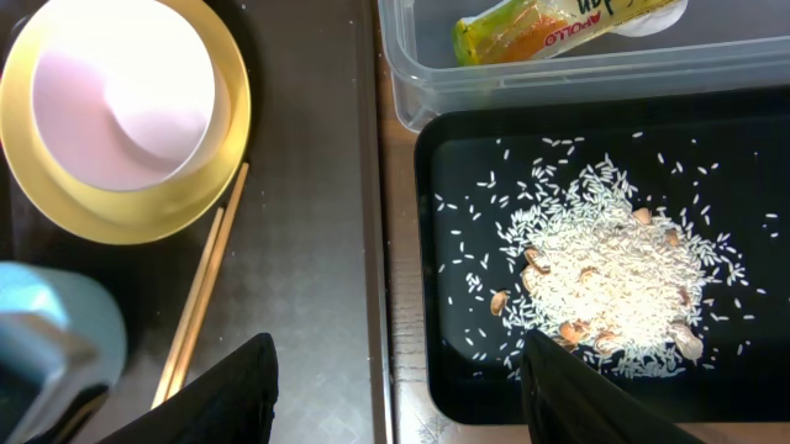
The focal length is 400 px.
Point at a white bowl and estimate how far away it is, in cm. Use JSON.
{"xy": [132, 100], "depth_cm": 28.5}
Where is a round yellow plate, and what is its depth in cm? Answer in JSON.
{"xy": [111, 217], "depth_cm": 29.1}
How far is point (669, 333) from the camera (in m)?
0.260
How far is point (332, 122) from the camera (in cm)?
28.1
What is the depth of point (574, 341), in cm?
26.5
